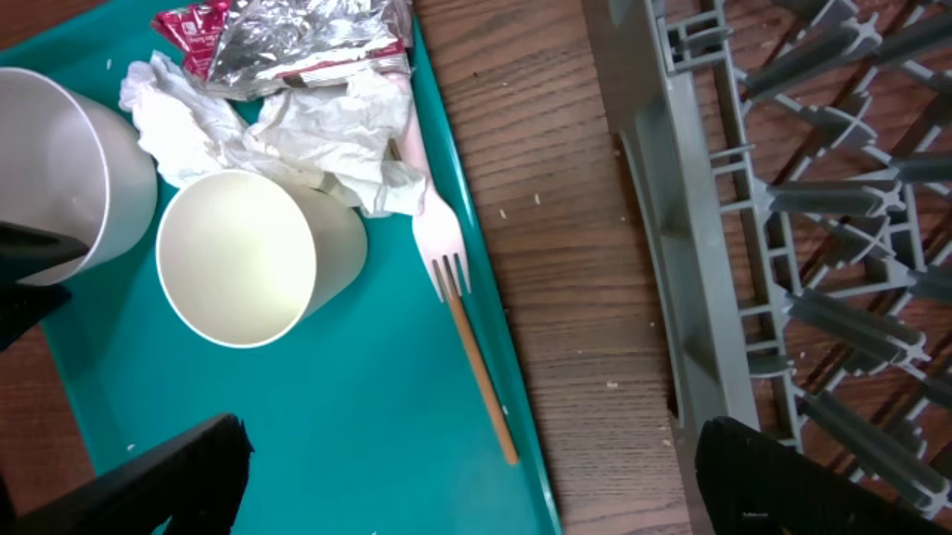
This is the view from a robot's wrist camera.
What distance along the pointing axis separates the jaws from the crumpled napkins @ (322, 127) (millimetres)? 182 mm
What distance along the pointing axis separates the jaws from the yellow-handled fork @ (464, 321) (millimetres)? 163 mm
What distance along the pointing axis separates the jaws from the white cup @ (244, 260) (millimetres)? 155 mm
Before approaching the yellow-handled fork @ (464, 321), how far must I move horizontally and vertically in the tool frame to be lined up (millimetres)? Left by 5 mm, then down by 71 mm
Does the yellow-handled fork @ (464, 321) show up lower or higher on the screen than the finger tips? Higher
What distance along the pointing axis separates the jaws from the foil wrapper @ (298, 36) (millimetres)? 189 mm
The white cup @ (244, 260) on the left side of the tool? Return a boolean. True
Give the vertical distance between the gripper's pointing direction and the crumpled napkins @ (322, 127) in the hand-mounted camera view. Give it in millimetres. Up by 33 mm
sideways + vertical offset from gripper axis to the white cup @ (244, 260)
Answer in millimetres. Left by 119 mm, then down by 30 mm
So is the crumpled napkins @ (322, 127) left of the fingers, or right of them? Left
